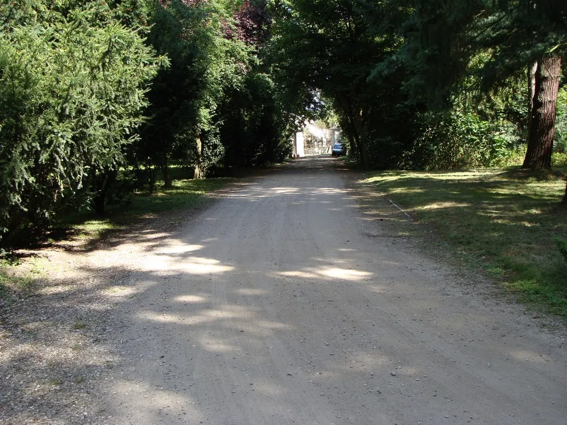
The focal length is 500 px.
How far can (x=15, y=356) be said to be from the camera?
15.1ft

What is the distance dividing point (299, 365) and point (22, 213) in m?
5.64

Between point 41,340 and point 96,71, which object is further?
point 96,71

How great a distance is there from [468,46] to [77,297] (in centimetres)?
990

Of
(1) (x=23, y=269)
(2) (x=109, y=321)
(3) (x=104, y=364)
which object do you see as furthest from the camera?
(1) (x=23, y=269)

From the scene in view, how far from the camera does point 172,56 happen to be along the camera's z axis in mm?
14055

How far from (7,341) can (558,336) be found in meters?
5.36

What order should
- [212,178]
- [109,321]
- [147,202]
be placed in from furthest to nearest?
[212,178], [147,202], [109,321]

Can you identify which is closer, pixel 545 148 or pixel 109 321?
pixel 109 321

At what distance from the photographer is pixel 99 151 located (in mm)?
8367

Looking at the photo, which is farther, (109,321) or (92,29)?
(92,29)

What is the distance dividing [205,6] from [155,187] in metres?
7.52

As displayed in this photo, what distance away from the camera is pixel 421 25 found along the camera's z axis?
10125mm

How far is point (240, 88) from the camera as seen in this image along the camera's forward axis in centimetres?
2356

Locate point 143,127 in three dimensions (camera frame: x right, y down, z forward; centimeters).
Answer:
(-342, -209, 1216)

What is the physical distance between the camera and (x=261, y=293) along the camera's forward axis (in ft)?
20.4

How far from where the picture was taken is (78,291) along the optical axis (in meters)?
6.58

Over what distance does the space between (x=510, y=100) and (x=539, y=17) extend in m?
17.0

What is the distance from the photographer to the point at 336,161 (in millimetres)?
41844

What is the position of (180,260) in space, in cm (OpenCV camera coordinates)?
(-165, 78, 798)

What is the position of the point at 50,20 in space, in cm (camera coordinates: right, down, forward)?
(-509, -420, 1088)

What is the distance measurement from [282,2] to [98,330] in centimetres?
3167

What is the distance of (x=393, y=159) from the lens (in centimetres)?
2550
